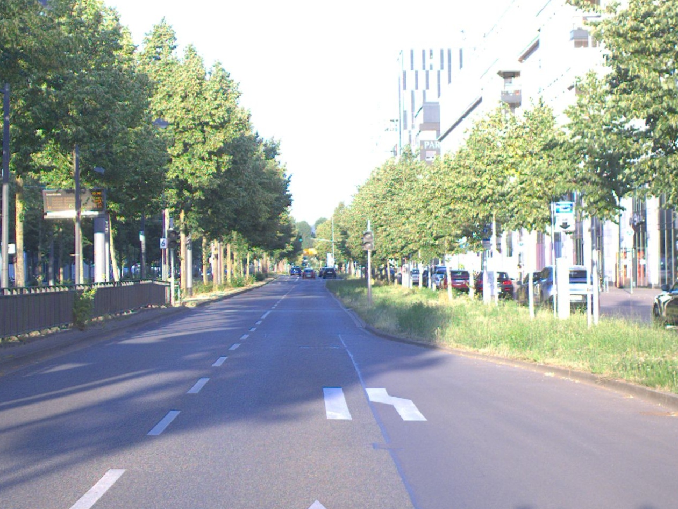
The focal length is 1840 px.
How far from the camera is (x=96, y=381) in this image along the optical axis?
25218mm

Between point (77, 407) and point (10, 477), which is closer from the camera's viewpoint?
point (10, 477)

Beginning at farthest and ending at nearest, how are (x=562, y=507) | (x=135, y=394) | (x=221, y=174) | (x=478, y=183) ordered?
1. (x=221, y=174)
2. (x=478, y=183)
3. (x=135, y=394)
4. (x=562, y=507)

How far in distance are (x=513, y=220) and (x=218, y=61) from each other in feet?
69.5

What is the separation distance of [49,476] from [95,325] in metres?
27.4

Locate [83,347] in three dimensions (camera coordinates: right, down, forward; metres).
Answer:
(-4.79, 1.73, 34.48)

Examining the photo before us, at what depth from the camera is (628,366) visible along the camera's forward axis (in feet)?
85.0

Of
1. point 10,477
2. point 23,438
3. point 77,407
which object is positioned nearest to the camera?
point 10,477

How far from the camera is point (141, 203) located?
57.5 meters

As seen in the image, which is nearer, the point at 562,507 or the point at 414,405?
the point at 562,507

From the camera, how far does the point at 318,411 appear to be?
68.0 feet

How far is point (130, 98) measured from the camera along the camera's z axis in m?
37.3

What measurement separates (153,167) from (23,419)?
37344 mm

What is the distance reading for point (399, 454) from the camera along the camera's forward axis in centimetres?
1594

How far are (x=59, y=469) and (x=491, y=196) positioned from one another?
43.6 m

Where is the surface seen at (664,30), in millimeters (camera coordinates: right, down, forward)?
(4856, -3309, 27589)

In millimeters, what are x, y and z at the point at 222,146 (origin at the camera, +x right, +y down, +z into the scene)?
(-4734, -4387, 74912)

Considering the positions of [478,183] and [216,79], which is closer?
[478,183]

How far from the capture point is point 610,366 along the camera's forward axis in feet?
86.2

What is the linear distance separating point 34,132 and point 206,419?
18.3 metres

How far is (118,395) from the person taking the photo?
2298 cm

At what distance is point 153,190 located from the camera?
188 ft

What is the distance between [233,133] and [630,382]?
170ft
